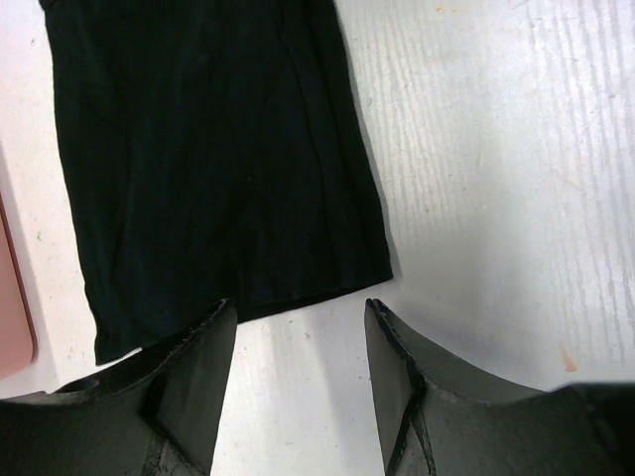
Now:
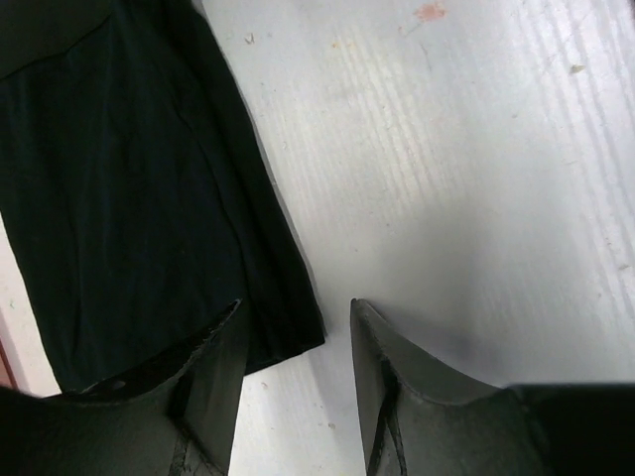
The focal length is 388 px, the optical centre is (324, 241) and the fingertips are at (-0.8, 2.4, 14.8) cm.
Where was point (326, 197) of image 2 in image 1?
[408, 154]
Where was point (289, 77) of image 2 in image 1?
[388, 35]
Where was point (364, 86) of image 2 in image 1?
[463, 53]
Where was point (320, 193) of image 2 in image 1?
[403, 149]
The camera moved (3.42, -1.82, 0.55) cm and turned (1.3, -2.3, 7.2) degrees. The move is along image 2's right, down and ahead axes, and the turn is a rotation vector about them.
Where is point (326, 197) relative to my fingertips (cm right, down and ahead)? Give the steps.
Same point in image 1: (408, 154)
Lens distortion: small
Without the rotation = (408, 154) rotated by (-1.3, 2.3, -7.2) degrees = (413, 152)
Parallax in x = 413 - 326 = 87 px
Pixels from centre = 413 - 324 = 89 px
Depth = (focal length * move right - pixels from centre * move ahead) / parallax = (388 * 3.42 - 89 * 0.55) / 87 = (1326.96 - 48.95) / 87 = 1278.01 / 87 = 14.7 cm
Right of the camera = (x - centre x) * depth / focal length = (326 - 324) * 14.7 / 388 = 0.1 cm
Down from the camera = (y - centre y) * depth / focal length = (197 - 241) * 14.7 / 388 = -1.7 cm
Offset = (right, down, depth) - fingertips = (0.1, -1.7, 14.7) - (-0.8, 2.4, 14.8) = (0.9, -4.1, -0.1) cm
Between the fingers? no
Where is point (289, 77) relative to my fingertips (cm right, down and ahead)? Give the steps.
Same point in image 1: (388, 35)
Lens distortion: small
Without the rotation = (388, 35) rotated by (-1.3, 2.3, -7.2) degrees = (377, 38)
Parallax in x = 377 - 289 = 88 px
Pixels from centre = 377 - 324 = 53 px
Depth = (focal length * move right - pixels from centre * move ahead) / parallax = (388 * 3.42 - 53 * 0.55) / 88 = (1326.96 - 29.15) / 88 = 1297.81 / 88 = 14.7 cm
Right of the camera = (x - centre x) * depth / focal length = (289 - 324) * 14.7 / 388 = -1.3 cm
Down from the camera = (y - centre y) * depth / focal length = (77 - 241) * 14.7 / 388 = -6.2 cm
Offset = (right, down, depth) - fingertips = (-1.3, -6.2, 14.7) - (-0.8, 2.4, 14.8) = (-0.5, -8.6, -0.1) cm
Between the fingers? no
